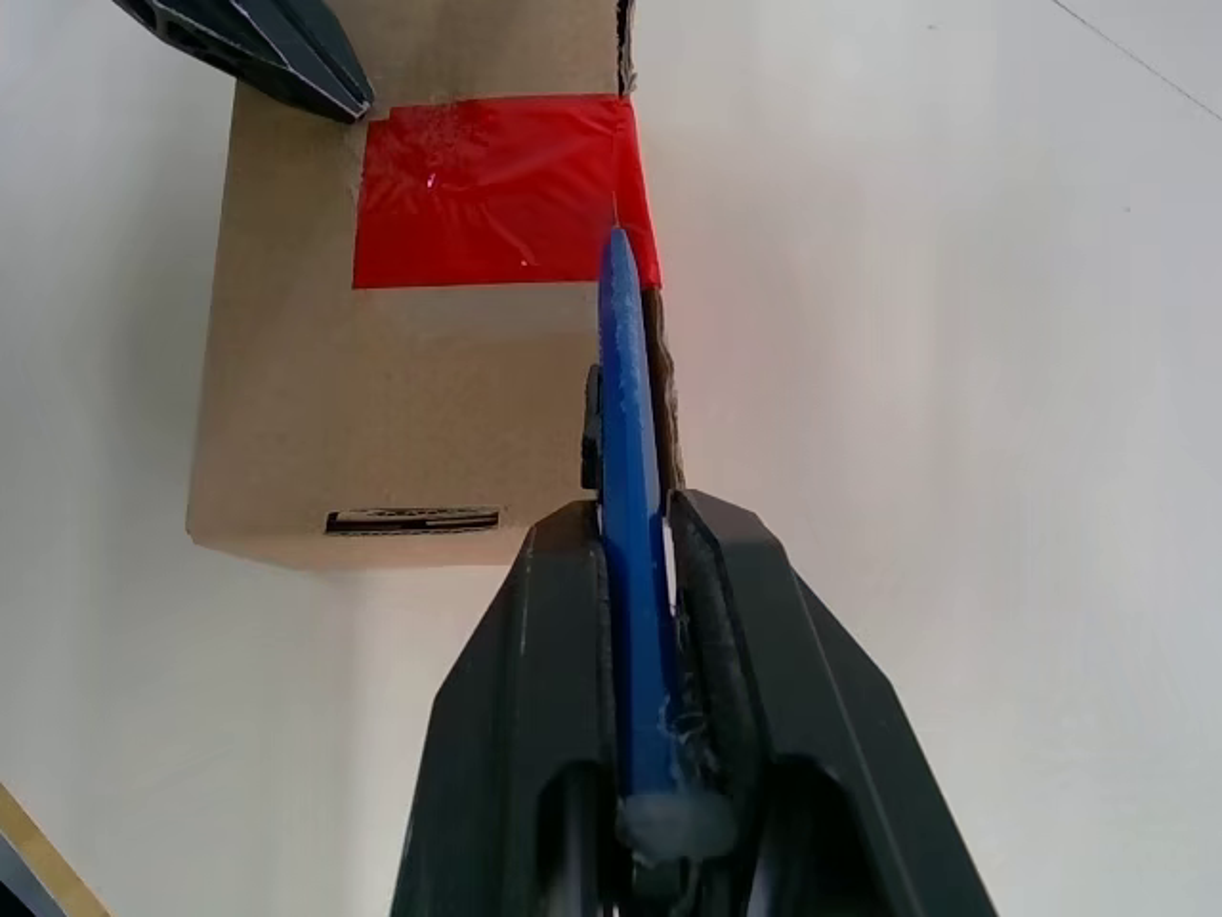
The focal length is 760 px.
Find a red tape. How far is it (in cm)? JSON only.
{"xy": [501, 191], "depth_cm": 15.6}
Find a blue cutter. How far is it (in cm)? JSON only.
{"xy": [631, 440], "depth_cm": 8.9}
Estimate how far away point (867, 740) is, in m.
0.06
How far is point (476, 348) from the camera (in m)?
0.15
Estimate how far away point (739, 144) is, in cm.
23.3
